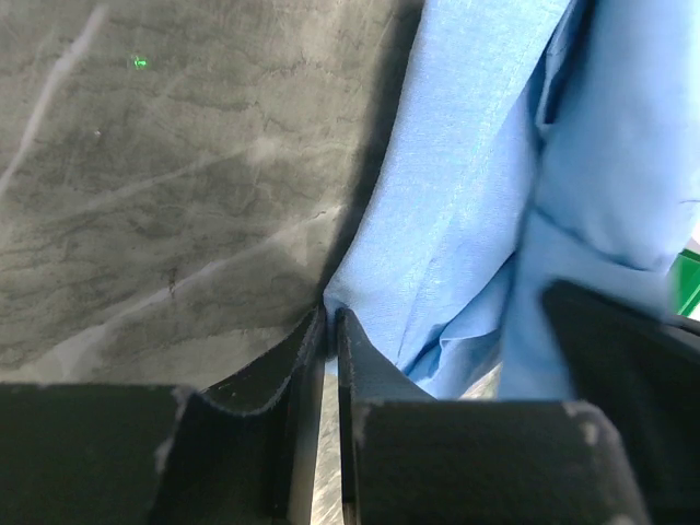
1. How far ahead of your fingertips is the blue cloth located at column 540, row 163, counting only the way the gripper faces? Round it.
6 cm
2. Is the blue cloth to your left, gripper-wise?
no
